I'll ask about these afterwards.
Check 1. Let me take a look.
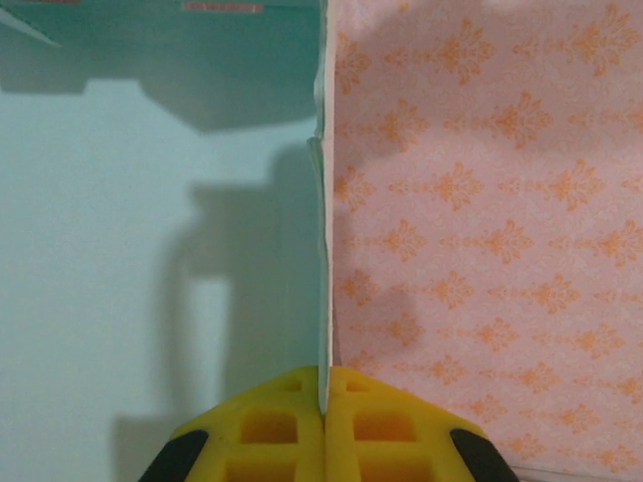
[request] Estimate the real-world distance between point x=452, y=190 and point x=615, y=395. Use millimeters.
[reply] My estimate is 375 mm.
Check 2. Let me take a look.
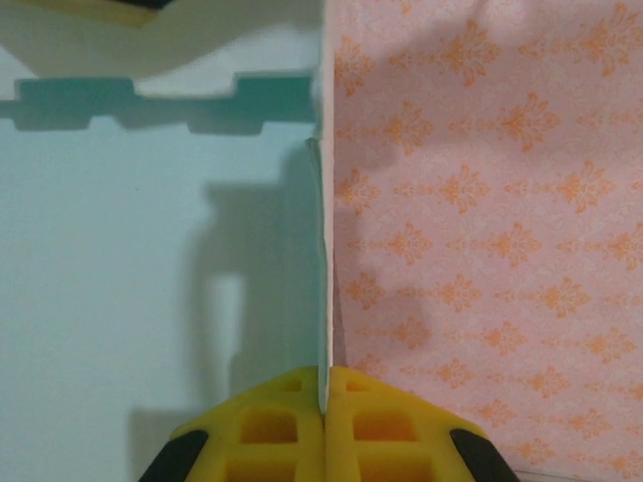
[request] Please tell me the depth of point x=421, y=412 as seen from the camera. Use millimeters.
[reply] 71 mm from the camera.
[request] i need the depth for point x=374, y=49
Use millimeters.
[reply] It's 403 mm away.
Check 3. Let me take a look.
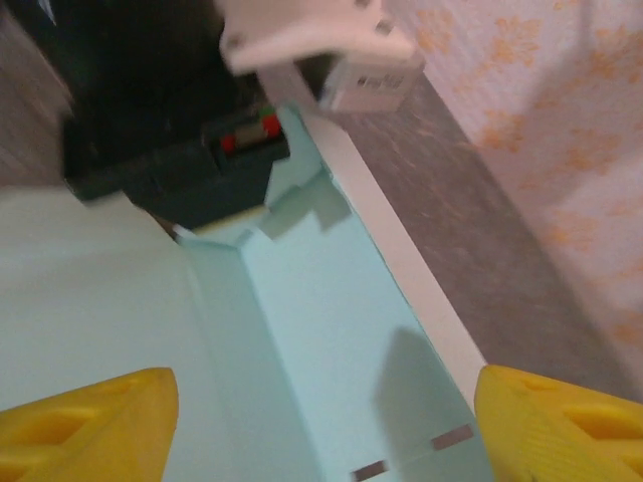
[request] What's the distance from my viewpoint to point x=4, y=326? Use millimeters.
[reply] I'd estimate 172 mm.
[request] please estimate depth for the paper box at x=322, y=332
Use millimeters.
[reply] It's roughly 210 mm from the lens.
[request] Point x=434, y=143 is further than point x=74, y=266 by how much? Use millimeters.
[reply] Roughly 240 mm farther from the camera.
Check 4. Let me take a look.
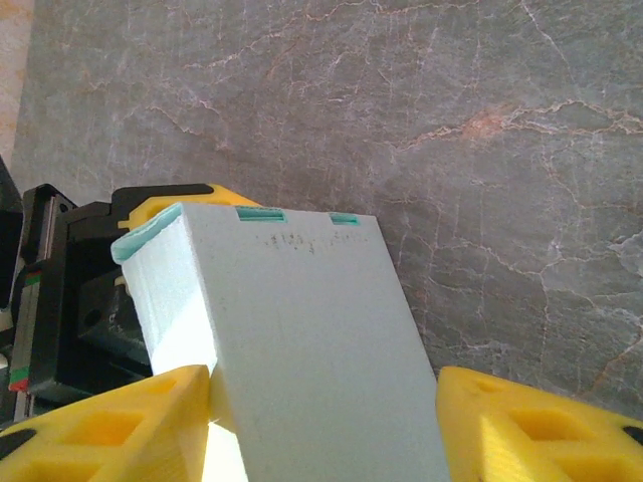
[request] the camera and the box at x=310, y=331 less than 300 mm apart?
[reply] Yes
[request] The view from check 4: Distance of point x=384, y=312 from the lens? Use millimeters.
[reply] Maybe 149 mm.
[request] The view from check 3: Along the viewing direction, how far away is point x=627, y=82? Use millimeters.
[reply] The camera is 374 mm from point x=627, y=82.
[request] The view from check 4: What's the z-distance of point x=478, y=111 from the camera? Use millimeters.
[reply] About 151 mm from the camera.
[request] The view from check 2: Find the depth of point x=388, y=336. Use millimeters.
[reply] Looks like 569 mm.
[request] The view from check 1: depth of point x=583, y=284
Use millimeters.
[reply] 474 mm, roughly.
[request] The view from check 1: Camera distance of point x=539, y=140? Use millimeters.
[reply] It's about 414 mm away.
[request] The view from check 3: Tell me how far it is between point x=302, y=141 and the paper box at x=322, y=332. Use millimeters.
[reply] Around 101 mm, point to point.
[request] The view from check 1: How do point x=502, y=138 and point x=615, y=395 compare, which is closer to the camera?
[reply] The nearer one is point x=502, y=138.
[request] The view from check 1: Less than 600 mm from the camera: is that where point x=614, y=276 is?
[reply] Yes
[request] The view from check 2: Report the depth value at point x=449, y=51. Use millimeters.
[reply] It's roughly 390 mm from the lens.
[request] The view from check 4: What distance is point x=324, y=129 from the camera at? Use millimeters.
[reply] Maybe 197 mm.
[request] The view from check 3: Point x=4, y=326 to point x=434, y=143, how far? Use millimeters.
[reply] Somewhere around 400 mm.
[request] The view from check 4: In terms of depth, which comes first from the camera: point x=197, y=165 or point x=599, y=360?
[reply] Point x=599, y=360 sits closer.
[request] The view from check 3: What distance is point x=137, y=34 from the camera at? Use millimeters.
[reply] The camera is 106 mm from point x=137, y=34.
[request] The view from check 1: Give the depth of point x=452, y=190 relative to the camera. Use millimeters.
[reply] It's about 457 mm away.
